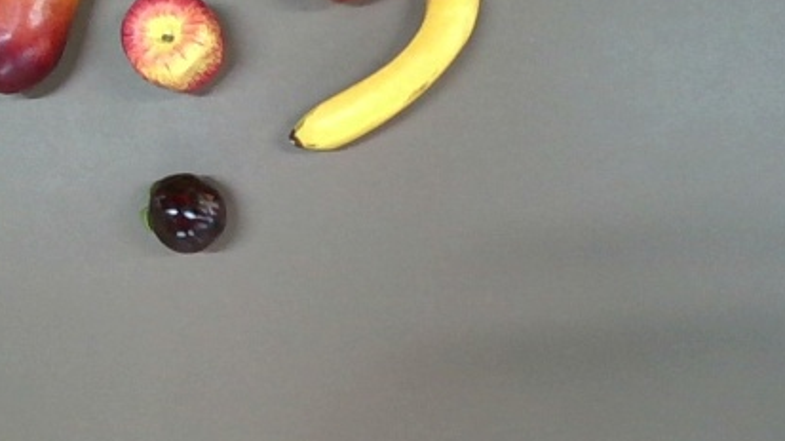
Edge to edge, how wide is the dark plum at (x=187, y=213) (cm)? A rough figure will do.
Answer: roughly 6 centimetres
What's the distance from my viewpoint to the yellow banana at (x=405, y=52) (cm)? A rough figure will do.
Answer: About 54 centimetres from the camera.
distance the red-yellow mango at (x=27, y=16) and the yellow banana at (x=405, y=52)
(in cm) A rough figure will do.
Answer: About 28 centimetres apart.
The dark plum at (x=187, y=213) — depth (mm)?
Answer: It's roughly 546 millimetres from the lens.
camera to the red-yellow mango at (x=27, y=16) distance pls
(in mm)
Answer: Somewhere near 527 millimetres.
